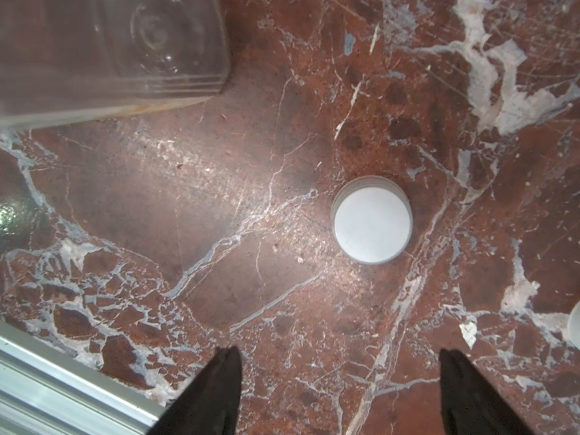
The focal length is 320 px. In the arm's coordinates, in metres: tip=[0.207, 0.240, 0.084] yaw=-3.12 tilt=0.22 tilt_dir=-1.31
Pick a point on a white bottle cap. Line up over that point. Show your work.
White bottle cap: at (370, 209)
Where the gripper would land: (346, 255)
Error right in the picture ≈ 0.010 m
Error up in the picture ≈ 0.022 m
Picture right, in the arm's axes = (cos(yaw), sin(yaw)) = (cos(-3.12), sin(-3.12)) = (-1.000, -0.022)
Picture up, in the arm's axes = (-sin(yaw), cos(yaw)) = (0.022, -1.000)
Move = error right * picture right + error up * picture up = 0.010 * (-1.000, -0.022) + 0.022 * (0.022, -1.000) = (-0.010, -0.022) m
Goal = tip + move = (0.207, 0.240) + (-0.010, -0.022) = (0.197, 0.218) m
Length of the move = sqrt((-0.010)^2 + (-0.022)^2) = 0.024 m
Lined up before moving (within 0.02 m)? 0.024 >= 0.02, so no
